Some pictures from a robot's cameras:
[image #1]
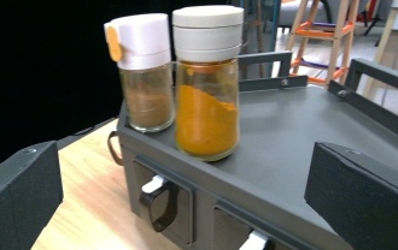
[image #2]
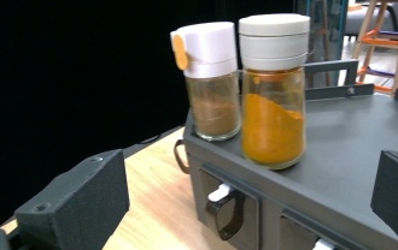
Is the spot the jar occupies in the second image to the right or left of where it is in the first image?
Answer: right
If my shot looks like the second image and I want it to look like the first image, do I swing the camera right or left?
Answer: right
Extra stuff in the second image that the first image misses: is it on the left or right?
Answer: left
